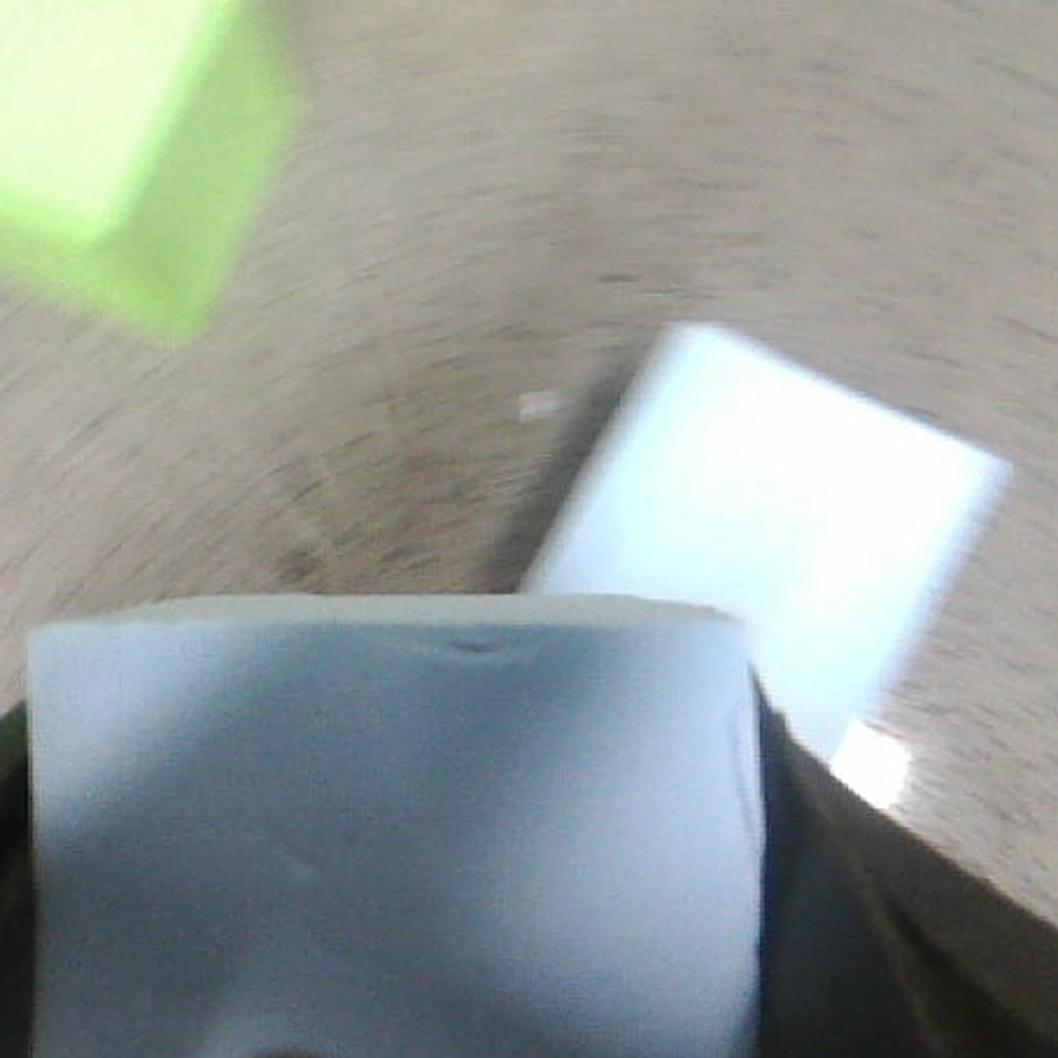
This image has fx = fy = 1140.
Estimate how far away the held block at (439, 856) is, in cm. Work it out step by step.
Physical size ≈ 5.7 cm
Endpoints: (33, 856), (763, 856)
Size in the image = 763 - 33 = 730 px
Distance from the camera = focal length · physical size / size in the image = 1140 · 5.7 / 730 = 8.9 cm
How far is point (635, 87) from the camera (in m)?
0.277
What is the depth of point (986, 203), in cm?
26.1
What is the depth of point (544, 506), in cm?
25.8
